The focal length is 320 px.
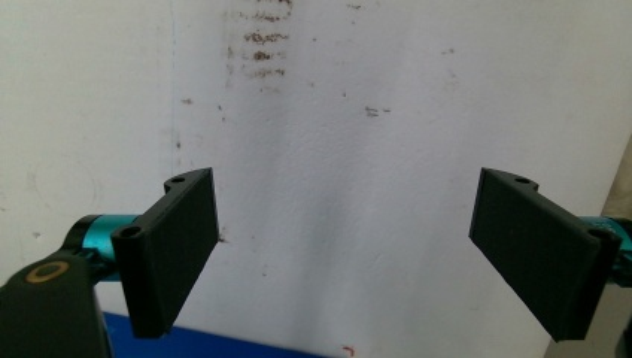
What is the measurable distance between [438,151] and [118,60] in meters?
0.226

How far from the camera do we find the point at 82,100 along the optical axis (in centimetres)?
22.9

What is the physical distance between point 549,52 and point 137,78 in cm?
26.7

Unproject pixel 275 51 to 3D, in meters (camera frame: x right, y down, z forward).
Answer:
(-0.027, -0.083, 0.210)

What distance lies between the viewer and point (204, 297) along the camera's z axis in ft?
0.852

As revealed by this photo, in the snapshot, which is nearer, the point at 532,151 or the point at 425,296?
the point at 532,151

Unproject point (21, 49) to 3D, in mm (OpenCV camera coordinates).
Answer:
(-206, -90, 225)

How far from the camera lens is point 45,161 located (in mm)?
244

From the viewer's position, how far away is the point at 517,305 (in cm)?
23.7

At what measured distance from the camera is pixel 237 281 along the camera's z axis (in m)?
0.253

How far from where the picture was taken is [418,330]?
0.819ft

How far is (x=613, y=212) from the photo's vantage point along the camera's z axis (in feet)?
0.716

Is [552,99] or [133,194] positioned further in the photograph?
[133,194]

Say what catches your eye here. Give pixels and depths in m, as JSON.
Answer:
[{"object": "smudges", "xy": [257, 45], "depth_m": 0.210}]

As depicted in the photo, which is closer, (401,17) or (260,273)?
(401,17)

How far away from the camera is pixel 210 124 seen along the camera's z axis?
0.225m

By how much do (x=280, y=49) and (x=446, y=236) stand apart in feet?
0.560

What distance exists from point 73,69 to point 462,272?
31.2cm
